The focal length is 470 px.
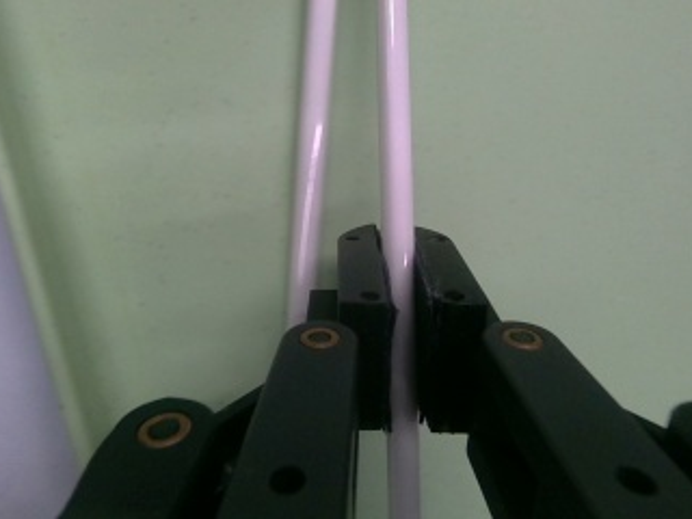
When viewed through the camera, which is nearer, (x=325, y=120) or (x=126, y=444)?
(x=126, y=444)

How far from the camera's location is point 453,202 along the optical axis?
0.127m

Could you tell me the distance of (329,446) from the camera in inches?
2.08

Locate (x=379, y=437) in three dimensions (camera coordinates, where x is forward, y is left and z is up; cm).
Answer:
(9.5, -0.7, -3.6)

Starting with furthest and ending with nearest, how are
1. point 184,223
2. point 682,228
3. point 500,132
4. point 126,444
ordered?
point 682,228
point 500,132
point 184,223
point 126,444

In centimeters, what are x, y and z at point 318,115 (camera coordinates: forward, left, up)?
(11.3, 0.7, 3.5)

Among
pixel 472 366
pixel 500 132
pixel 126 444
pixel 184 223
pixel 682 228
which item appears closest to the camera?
pixel 126 444

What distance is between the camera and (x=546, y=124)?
142mm

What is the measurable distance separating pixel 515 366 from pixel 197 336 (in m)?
0.064

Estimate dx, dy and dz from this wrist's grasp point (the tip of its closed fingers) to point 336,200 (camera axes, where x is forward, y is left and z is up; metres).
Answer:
(0.002, 0.012, 0.016)

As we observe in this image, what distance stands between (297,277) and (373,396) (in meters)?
0.037

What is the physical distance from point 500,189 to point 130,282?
99 millimetres

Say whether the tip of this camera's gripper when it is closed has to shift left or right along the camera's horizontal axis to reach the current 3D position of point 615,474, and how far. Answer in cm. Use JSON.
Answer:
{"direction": "right", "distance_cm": 1.9}

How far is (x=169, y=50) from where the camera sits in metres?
0.104

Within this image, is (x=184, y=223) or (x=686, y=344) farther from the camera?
(x=686, y=344)

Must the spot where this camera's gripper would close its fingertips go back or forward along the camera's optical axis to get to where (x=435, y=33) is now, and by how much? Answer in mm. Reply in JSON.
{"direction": "forward", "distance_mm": 20}

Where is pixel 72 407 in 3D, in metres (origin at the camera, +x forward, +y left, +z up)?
(0.084, 0.049, -0.027)

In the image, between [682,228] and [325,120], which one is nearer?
[325,120]

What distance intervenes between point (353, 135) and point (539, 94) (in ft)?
0.214

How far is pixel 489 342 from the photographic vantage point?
0.072 m

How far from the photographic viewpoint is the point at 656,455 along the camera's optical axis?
0.169 ft

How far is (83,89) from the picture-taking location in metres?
0.097

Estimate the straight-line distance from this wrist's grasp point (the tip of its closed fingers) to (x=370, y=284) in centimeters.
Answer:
3.1

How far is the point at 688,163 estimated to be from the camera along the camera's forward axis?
16.5 cm

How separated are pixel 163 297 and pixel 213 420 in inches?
1.70

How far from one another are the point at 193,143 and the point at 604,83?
0.133 m

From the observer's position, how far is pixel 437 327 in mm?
78
